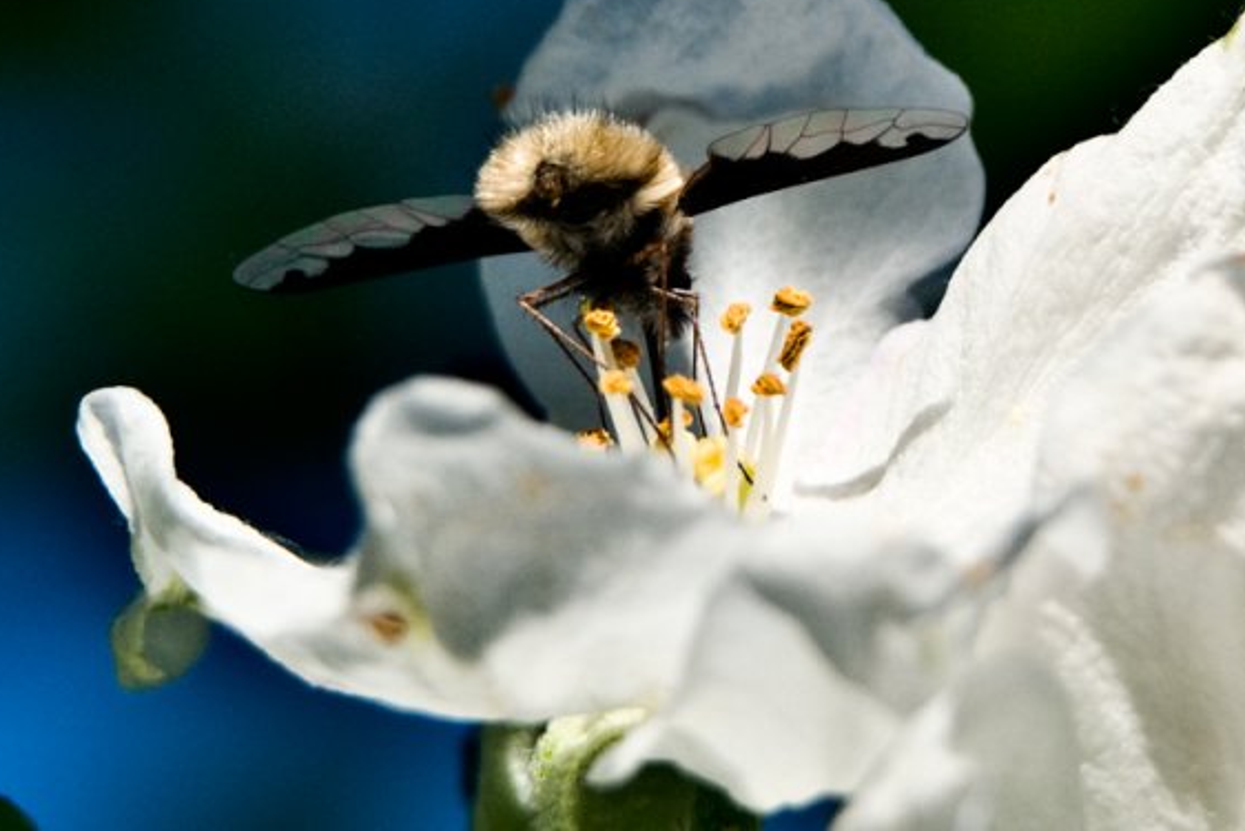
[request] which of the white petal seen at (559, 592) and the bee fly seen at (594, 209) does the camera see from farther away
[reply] bee fly
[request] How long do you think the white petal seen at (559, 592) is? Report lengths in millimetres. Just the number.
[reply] 21
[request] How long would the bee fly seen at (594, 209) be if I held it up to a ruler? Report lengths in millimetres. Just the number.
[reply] 25
